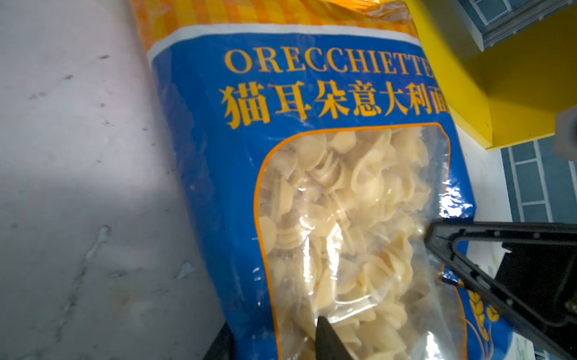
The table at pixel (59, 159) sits 3 inches from the camera.
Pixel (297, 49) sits 4 inches from the camera.
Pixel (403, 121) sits 5 inches from the camera.
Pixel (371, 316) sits 4 inches from the camera.
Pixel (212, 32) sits 3 inches from the camera.
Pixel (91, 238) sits 3 inches from the camera.
